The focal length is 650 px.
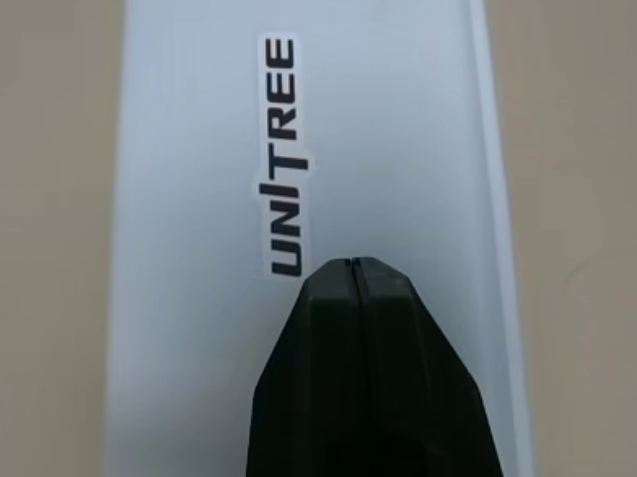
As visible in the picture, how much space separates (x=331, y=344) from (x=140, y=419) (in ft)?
0.18

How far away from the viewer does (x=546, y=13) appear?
0.17 m

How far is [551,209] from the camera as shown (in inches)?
6.12

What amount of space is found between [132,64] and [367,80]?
0.05 meters

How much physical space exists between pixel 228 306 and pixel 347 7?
2.88 inches

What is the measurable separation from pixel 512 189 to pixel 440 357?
0.08m

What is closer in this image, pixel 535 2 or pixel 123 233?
pixel 123 233

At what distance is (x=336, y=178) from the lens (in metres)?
0.14

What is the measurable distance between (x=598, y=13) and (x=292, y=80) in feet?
0.28

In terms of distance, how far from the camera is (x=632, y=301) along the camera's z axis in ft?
0.48

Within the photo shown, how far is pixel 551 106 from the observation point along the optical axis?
16.3 centimetres

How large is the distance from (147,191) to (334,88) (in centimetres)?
4.6

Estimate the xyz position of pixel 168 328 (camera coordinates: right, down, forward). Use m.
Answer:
(-0.030, 0.018, 0.129)

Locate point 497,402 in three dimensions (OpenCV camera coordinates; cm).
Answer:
(3.9, 3.6, 13.9)

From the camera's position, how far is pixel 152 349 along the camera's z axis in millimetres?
128

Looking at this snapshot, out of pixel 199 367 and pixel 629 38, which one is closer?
pixel 199 367

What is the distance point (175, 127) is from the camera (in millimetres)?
142

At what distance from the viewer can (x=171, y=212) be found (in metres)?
0.14

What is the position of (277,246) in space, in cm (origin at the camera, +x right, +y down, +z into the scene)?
(-0.8, 0.2, 13.3)

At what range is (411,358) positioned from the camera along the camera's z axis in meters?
0.09
